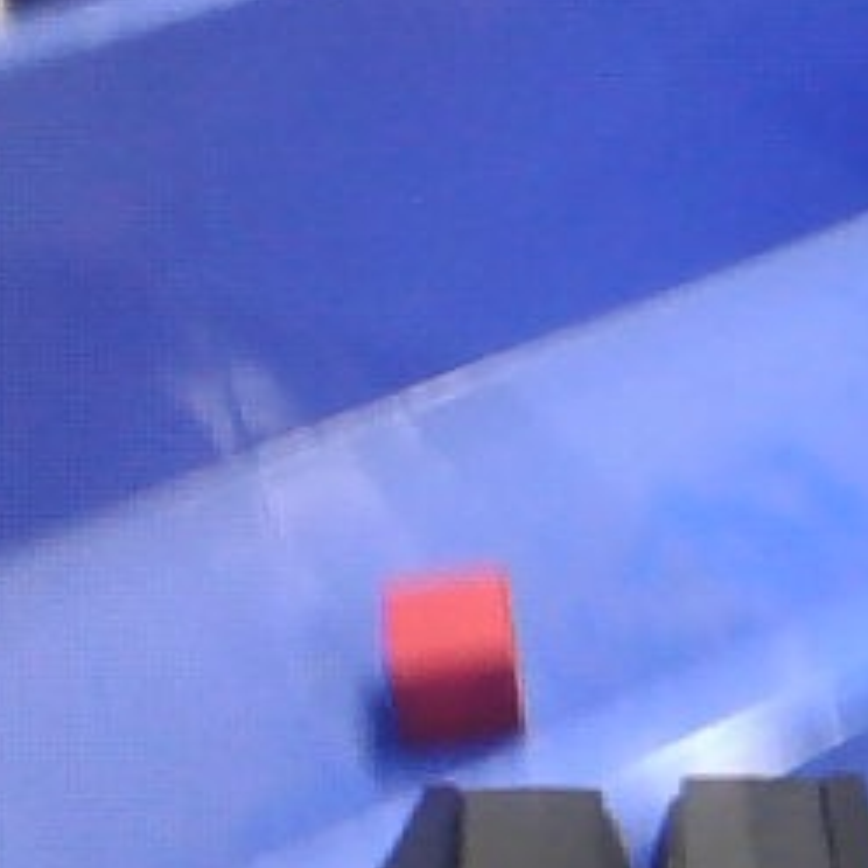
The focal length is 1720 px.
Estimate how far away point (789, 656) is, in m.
0.257
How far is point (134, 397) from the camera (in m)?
0.557
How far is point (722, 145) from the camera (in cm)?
63.4
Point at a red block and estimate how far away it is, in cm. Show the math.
Location: (449, 624)
Edge pixels: (443, 576), (460, 740)
Apparent size = √((460 − 443)² + (740 − 576)²) = 165 px
Physical size ≈ 4.5 cm
Distance = focal length × physical size / apparent size = 1720 × 4.5 / 165 = 46.9 cm
